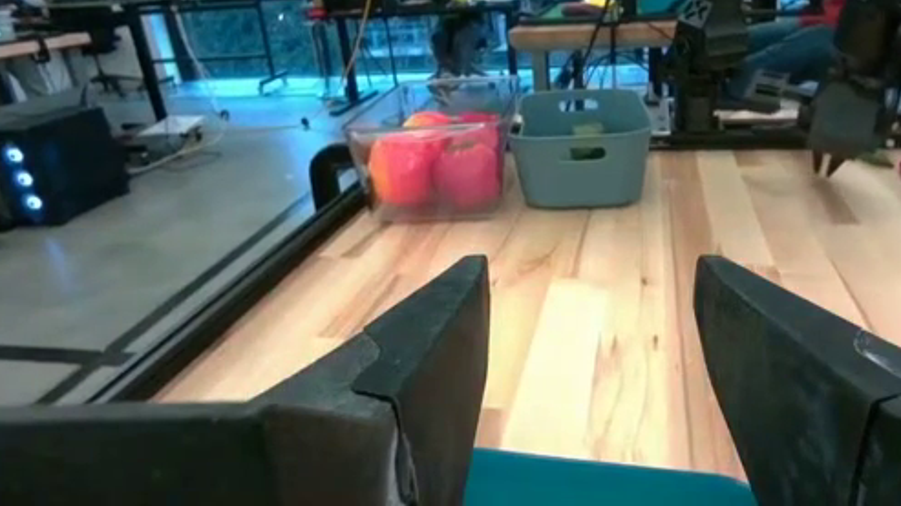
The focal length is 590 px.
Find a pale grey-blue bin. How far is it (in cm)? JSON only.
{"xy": [565, 183], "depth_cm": 57.9}
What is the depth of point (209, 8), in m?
4.707
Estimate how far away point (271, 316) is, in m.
0.444
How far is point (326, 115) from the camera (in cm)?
451.8
